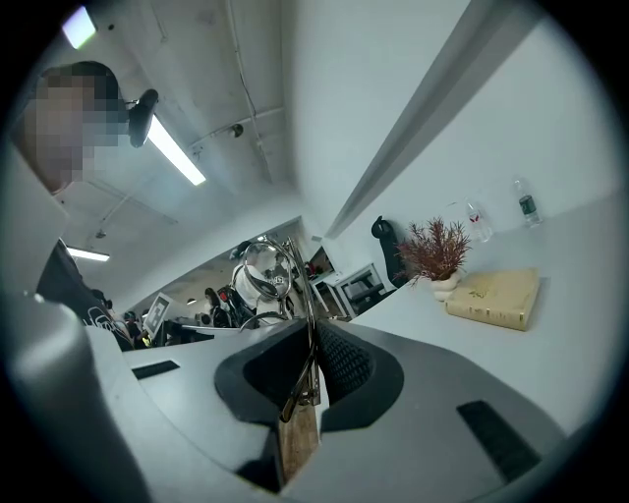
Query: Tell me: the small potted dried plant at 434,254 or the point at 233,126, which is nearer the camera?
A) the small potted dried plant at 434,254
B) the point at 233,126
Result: A
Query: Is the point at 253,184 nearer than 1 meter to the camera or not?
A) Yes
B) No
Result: B
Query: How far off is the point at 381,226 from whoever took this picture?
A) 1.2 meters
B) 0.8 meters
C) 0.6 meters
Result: A
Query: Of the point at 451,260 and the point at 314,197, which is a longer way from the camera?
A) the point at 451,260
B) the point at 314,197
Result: B
